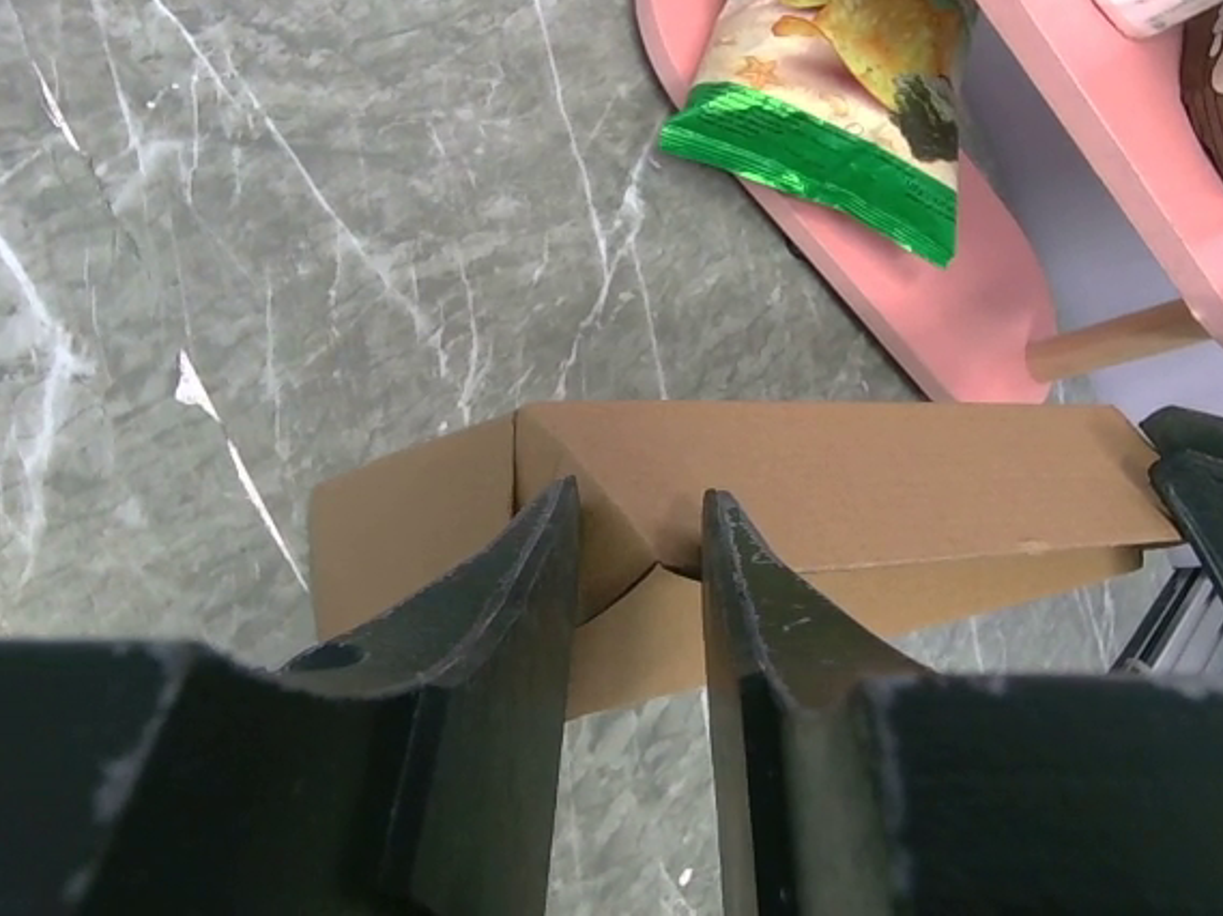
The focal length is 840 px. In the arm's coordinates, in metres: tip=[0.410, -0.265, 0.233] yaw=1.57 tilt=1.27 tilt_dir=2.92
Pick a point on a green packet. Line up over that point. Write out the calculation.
Green packet: pixel (830, 72)
Going straight down, the gripper lands at: (608, 515)
Gap right in the image ≈ 0.179 m
Gap up in the image ≈ 0.262 m
Image right, in the arm's axes = (cos(yaw), sin(yaw)) = (cos(1.57), sin(1.57)) = (0.001, 1.000)
Image up, in the arm's axes = (-sin(yaw), cos(yaw)) = (-1.000, 0.001)
Move = gap right × image right + gap up × image up = 0.179 × (0.001, 1.000) + 0.262 × (-1.000, 0.001) = (-0.262, 0.179) m
New position = tip + move = (0.410, -0.265) + (-0.262, 0.179) = (0.148, -0.086) m
Length of the move = √((-0.262)² + 0.179²) = 0.317 m
Lined up to begin with (within 0.02 m)? 0.317 ≥ 0.02, so no
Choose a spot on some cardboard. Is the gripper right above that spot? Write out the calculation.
Cardboard: pixel (921, 512)
Going straight down, the gripper lands at: (608, 515)
Gap right in the image ≈ 0.092 m
Gap up in the image ≈ 0.012 m
Image right, in the arm's axes = (cos(yaw), sin(yaw)) = (cos(1.57), sin(1.57)) = (0.001, 1.000)
Image up, in the arm's axes = (-sin(yaw), cos(yaw)) = (-1.000, 0.001)
Move = gap right × image right + gap up × image up = 0.092 × (0.001, 1.000) + 0.012 × (-1.000, 0.001) = (-0.012, 0.092) m
New position = tip + move = (0.410, -0.265) + (-0.012, 0.092) = (0.398, -0.173) m
Length of the move = √((-0.012)² + 0.092²) = 0.093 m
Lined up (within 0.02 m)? 0.093 ≥ 0.02, so no
